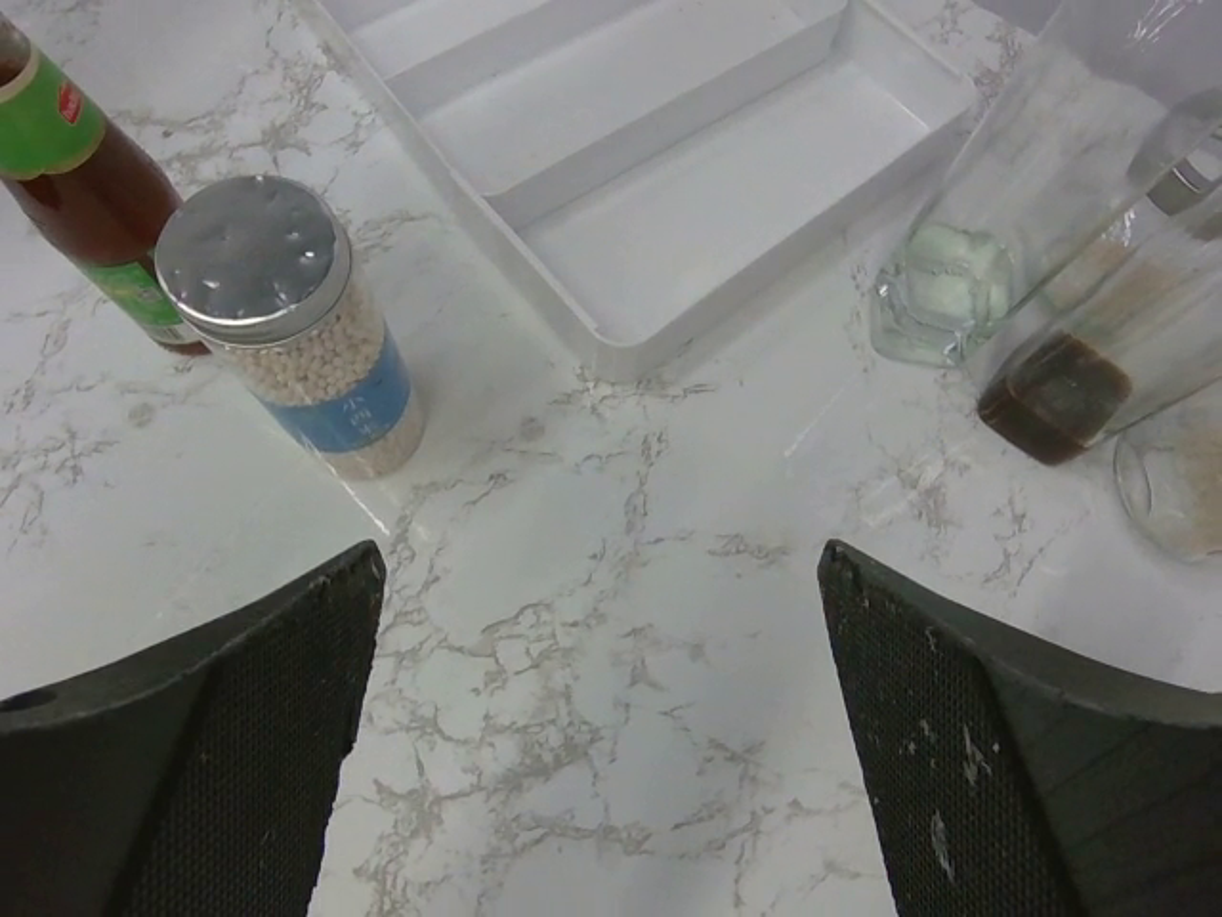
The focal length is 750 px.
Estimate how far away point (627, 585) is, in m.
0.352
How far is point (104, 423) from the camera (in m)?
0.367
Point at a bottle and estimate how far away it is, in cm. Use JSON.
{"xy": [90, 190], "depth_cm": 27.5}
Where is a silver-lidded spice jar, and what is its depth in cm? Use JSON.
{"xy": [256, 268], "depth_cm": 23.0}
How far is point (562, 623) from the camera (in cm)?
34.5
